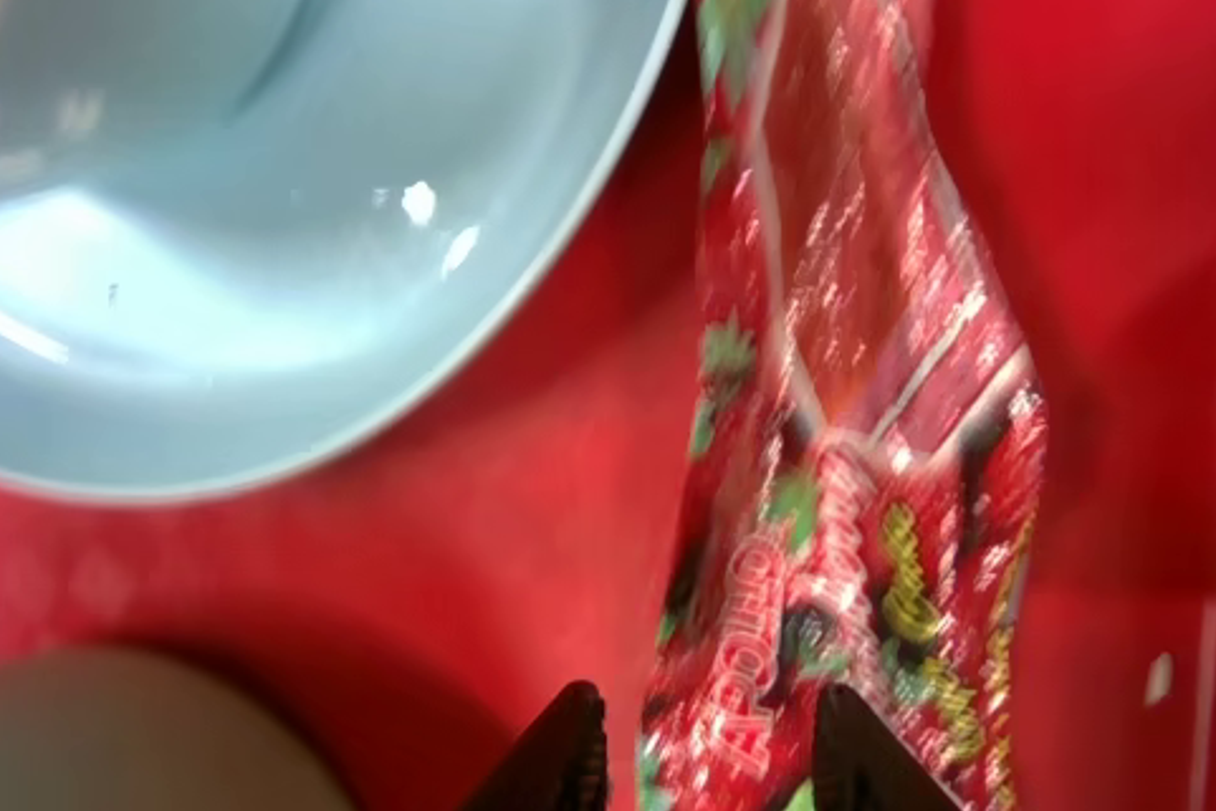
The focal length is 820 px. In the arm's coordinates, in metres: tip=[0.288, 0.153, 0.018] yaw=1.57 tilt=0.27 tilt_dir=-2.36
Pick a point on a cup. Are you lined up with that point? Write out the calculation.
Cup: at (77, 64)
Spot straight below the gripper: (733, 642)
Gap right in the image ≈ -0.061 m
Gap up in the image ≈ 0.071 m
Image right, in the arm's axes = (cos(yaw), sin(yaw)) = (cos(1.57), sin(1.57)) = (0.001, 1.000)
Image up, in the arm's axes = (-sin(yaw), cos(yaw)) = (-1.000, 0.001)
Move = gap right * image right + gap up * image up = -0.061 * (0.001, 1.000) + 0.071 * (-1.000, 0.001) = (-0.071, -0.061) m
Target = tip + move = (0.288, 0.153) + (-0.071, -0.061) = (0.217, 0.092) m
Length of the move = sqrt((-0.071)^2 + (-0.061)^2) = 0.094 m
Lined up (within 0.02 m)? 0.094 >= 0.02, so no
